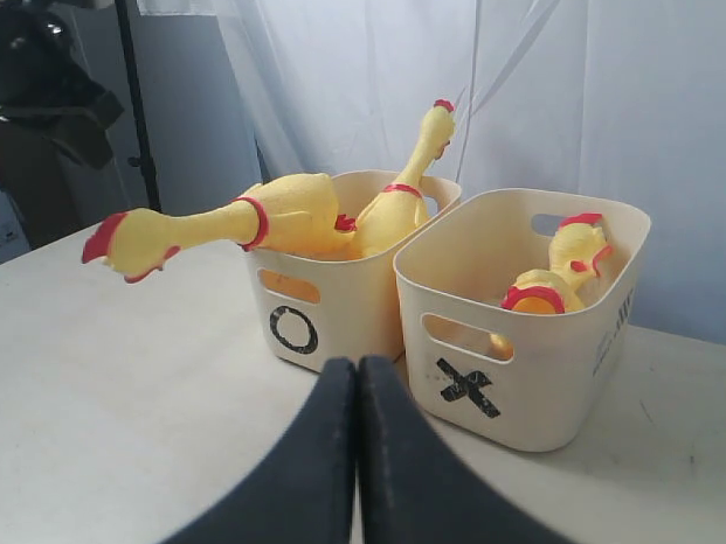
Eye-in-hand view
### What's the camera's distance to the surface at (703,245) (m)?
0.671 m

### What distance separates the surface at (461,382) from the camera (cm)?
48.1 cm

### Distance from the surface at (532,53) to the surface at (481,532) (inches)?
27.9 in

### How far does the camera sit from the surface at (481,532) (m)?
0.062 m

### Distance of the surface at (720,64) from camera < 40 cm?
No

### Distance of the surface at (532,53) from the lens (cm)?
68.0 cm

